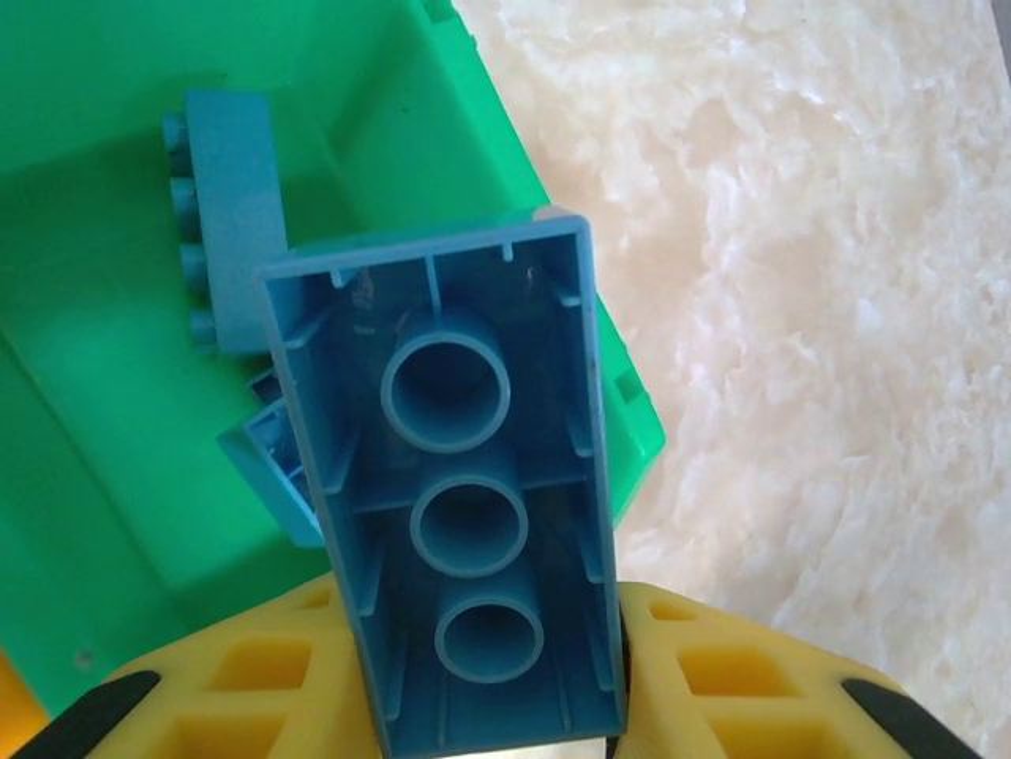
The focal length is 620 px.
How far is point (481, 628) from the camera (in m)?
0.081
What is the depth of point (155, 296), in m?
0.167
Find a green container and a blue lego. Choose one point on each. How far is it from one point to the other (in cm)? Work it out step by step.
Green container: pixel (138, 541), depth ≈ 16.4 cm
Blue lego: pixel (436, 359), depth ≈ 7.1 cm
Difference across the image ≈ 9.9 cm
Depth difference = 16.4 - 7.1 = 9.3 cm
Straight-line distance = sqrt(difference across the image^2 + depth difference^2) = sqrt(9.9^2 + 9.3^2) = 13.6 cm
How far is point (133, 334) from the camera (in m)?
0.165
